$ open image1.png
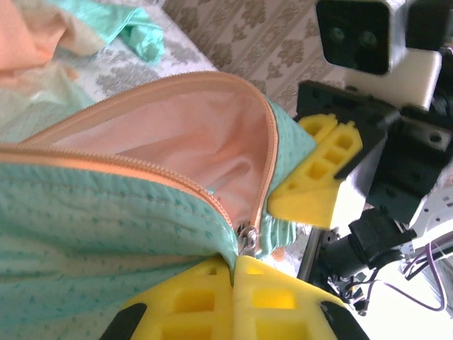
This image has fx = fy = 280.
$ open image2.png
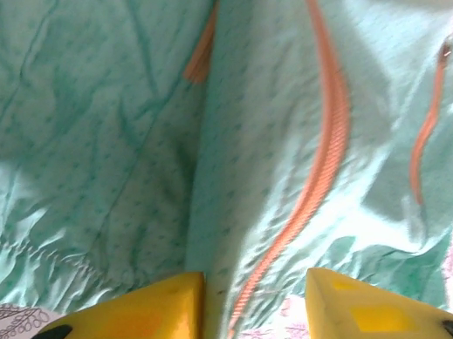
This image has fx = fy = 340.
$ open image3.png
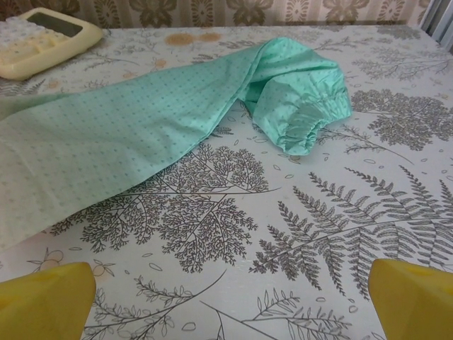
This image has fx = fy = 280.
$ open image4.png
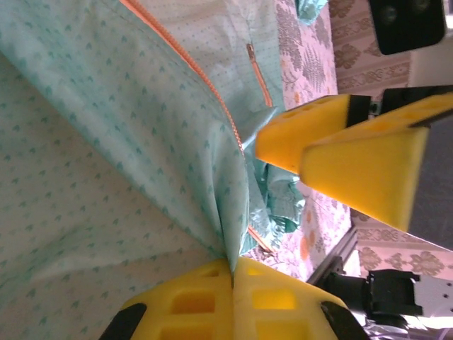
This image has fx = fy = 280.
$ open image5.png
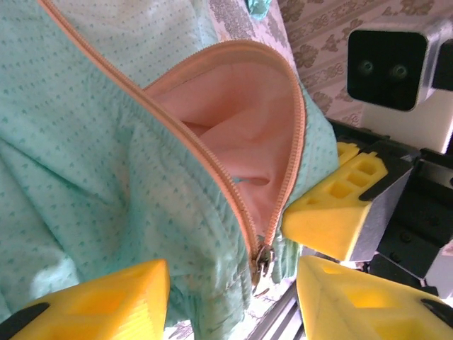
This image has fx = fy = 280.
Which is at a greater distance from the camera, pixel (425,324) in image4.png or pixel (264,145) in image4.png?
pixel (425,324) in image4.png
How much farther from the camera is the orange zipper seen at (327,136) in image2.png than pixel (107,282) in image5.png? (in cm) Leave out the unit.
5.6
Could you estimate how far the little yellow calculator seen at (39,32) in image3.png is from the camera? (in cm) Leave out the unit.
32.7
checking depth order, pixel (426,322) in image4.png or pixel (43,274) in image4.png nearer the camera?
pixel (43,274) in image4.png
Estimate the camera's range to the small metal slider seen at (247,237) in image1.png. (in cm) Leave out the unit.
13.7
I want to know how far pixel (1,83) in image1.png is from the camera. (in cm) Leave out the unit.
27.7
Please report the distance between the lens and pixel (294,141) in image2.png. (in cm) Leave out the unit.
12.2
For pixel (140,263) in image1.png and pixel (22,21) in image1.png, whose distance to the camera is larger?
pixel (22,21) in image1.png
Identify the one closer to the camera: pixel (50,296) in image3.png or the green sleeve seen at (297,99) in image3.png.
pixel (50,296) in image3.png
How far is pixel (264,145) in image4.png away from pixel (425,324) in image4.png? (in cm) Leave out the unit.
42.8
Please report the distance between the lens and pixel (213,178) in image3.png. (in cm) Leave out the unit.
20.8
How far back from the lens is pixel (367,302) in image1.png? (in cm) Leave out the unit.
49.8
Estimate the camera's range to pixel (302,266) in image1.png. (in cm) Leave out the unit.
45.0
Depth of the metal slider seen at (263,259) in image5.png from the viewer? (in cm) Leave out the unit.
12.1
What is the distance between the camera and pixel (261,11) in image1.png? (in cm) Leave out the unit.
69.3
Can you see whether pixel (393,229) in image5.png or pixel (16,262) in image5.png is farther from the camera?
pixel (393,229) in image5.png
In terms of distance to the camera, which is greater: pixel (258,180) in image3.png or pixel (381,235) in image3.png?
pixel (258,180) in image3.png
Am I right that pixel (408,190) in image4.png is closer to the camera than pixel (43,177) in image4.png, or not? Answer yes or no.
yes
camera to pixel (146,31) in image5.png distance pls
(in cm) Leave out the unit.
21.5
